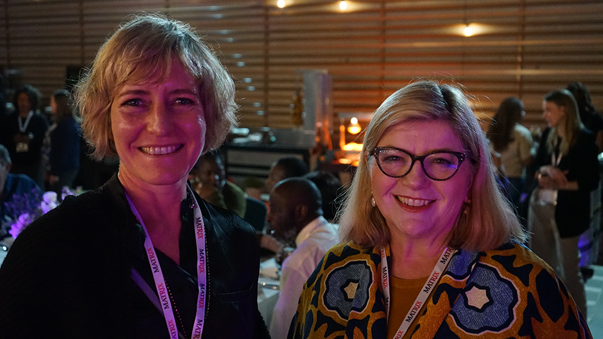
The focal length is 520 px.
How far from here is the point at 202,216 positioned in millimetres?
1460

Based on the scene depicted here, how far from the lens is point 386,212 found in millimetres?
1484

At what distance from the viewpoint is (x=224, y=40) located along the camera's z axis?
1005 cm

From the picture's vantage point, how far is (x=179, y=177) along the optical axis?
1322 millimetres

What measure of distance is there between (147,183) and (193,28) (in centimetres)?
47

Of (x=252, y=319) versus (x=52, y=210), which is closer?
(x=52, y=210)

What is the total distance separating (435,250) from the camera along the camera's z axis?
1.50 m

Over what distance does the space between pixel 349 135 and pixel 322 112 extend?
0.80 m

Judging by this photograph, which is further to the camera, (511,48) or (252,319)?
(511,48)

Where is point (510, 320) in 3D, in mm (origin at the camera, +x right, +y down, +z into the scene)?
(519, 375, 1294)

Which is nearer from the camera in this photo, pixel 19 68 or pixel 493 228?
pixel 493 228

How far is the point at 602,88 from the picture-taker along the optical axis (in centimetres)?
735

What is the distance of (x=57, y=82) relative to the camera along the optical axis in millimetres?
11766

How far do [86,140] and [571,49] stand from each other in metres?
7.77

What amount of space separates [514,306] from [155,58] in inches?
42.4

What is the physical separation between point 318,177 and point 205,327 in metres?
2.92

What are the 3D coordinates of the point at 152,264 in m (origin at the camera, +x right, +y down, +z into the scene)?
(-0.36, 0.23, 1.26)

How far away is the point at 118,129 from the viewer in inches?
50.5

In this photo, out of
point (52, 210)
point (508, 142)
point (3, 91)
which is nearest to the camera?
point (52, 210)

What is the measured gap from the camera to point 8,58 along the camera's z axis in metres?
12.4

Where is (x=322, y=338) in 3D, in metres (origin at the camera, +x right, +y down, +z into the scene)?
(0.06, 0.48, 1.48)

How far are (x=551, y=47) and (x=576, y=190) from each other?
4130mm

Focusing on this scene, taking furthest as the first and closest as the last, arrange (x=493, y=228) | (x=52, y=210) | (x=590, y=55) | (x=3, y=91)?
(x=3, y=91) > (x=590, y=55) > (x=493, y=228) > (x=52, y=210)
